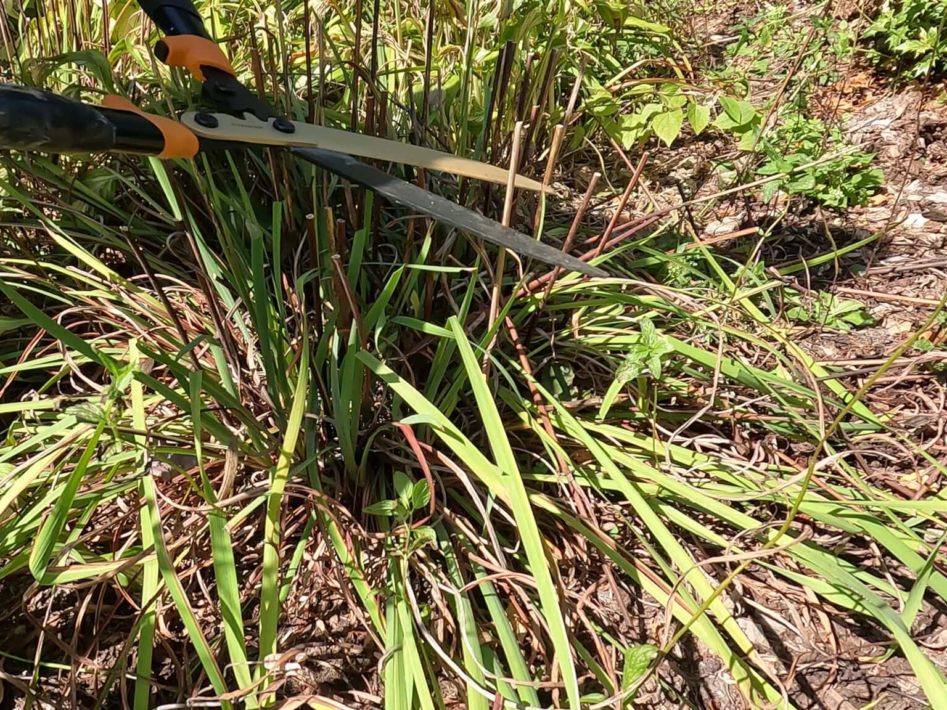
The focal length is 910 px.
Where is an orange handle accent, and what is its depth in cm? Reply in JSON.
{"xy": [165, 125], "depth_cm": 53.1}
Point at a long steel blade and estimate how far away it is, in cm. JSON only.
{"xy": [347, 146], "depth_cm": 58.8}
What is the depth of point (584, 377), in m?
0.621
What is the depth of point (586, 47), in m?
0.835
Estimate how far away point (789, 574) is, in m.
0.504
